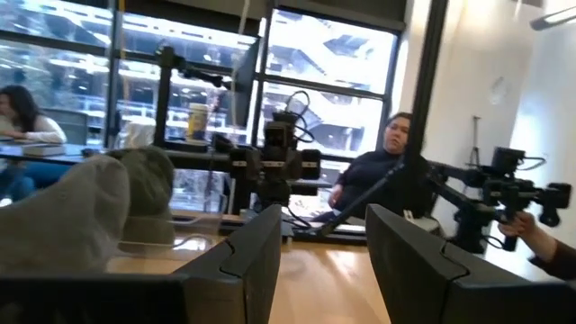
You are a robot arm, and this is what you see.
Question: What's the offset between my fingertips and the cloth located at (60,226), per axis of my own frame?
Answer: 23.6 cm left, 9.8 cm down, 14.7 cm forward

